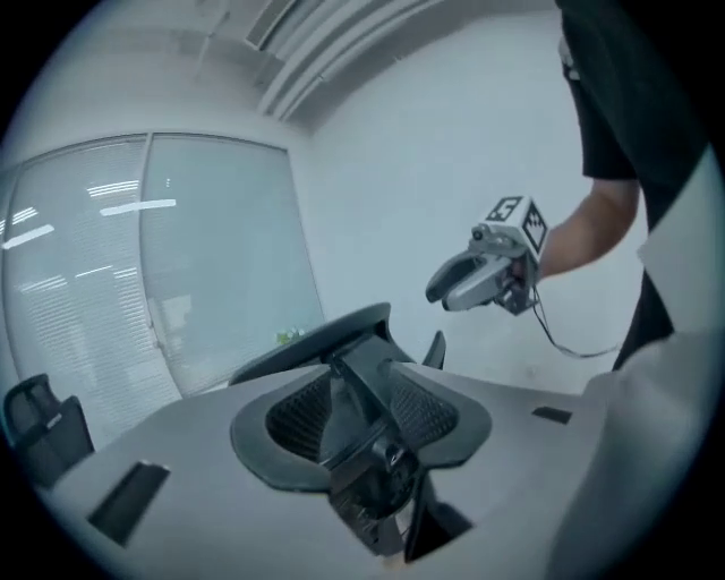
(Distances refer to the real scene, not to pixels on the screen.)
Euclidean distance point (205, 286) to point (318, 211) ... 103.1 cm.
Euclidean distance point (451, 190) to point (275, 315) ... 129.8 cm.
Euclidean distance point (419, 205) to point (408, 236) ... 19.7 cm.
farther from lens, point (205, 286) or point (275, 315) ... Point (275, 315).
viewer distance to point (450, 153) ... 75.9 cm.
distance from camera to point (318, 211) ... 137.2 cm.
